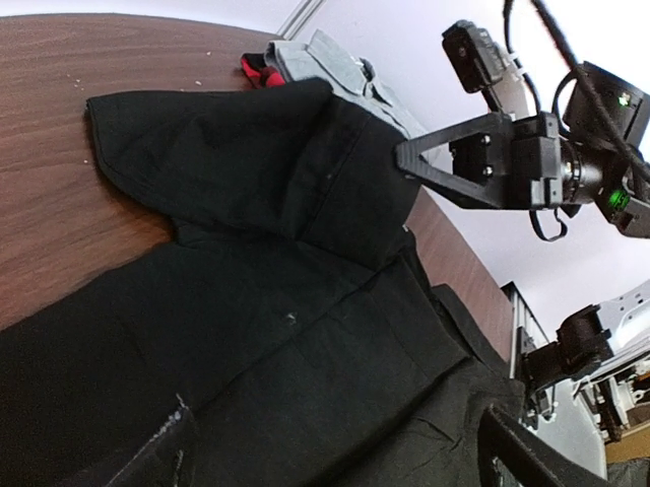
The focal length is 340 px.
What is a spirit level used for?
A spirit level is used to check whether a surface is perfectly horizontal or vertical.
How far is the spot at <260, 71> from where the picture was taken in cm? Answer in JSON.
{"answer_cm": 39.4}
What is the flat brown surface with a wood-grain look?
A table top
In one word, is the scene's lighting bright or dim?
Bright
Which of the two, the spot at <335, 262> or the spot at <242, 38>, is further from the camera? Answer in JSON.
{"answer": "spot at <242, 38>"}
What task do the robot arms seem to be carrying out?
Folding a garment
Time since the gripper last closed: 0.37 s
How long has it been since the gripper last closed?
It has been 0.37 seconds since the gripper last closed.
